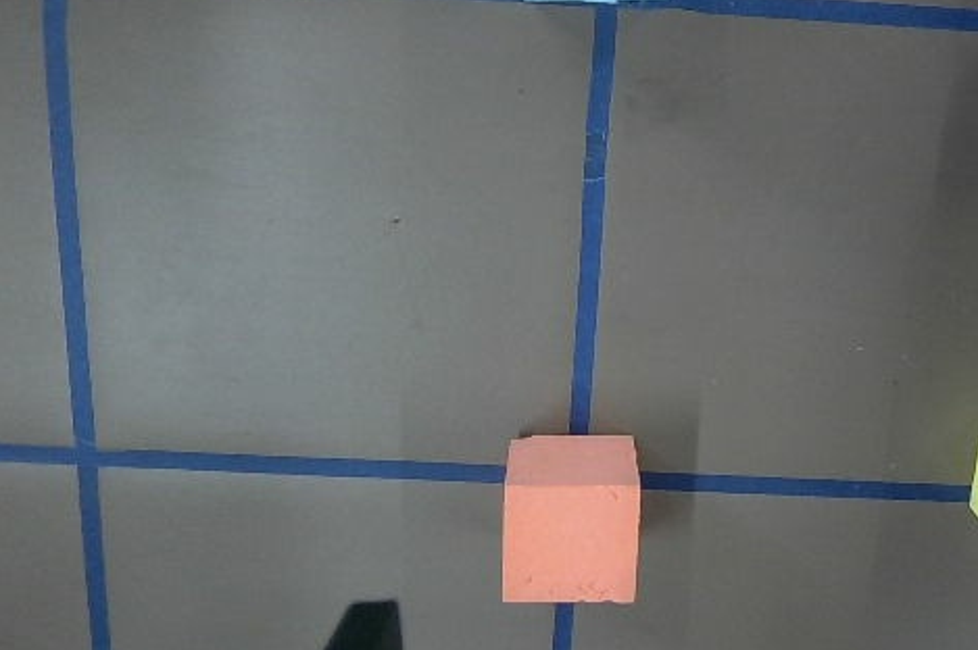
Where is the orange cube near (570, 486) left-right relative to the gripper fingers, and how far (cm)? 3.5 cm to the left.
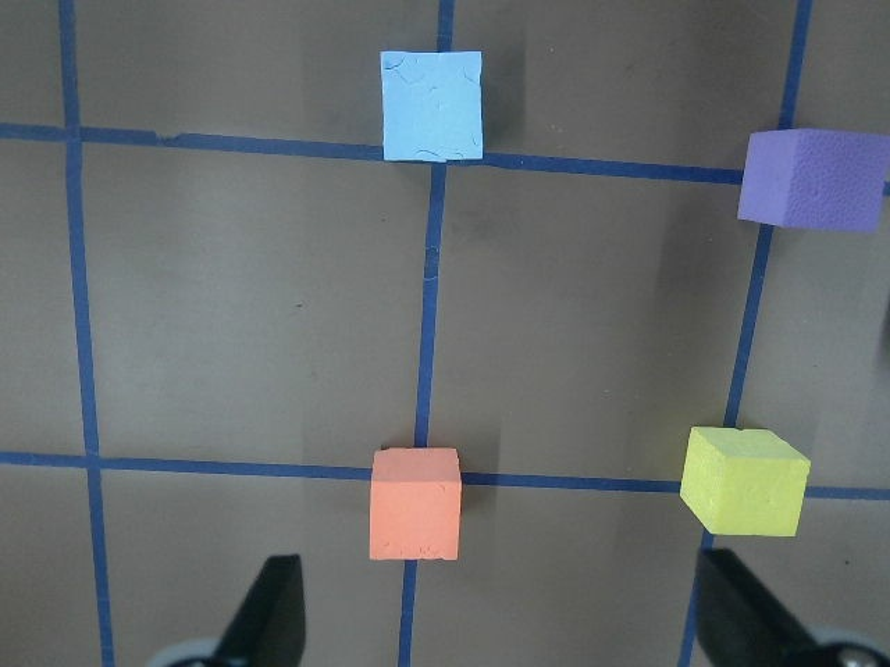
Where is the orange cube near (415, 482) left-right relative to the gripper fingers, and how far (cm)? 3.5 cm to the left.
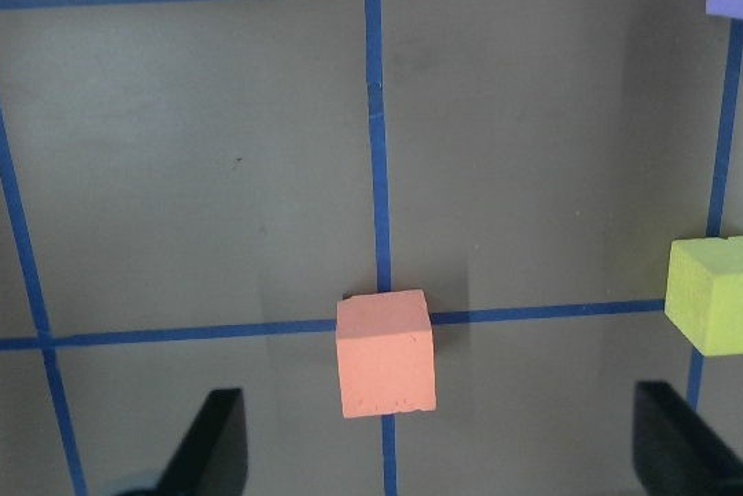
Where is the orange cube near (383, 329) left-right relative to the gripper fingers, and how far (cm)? 1.6 cm to the left.
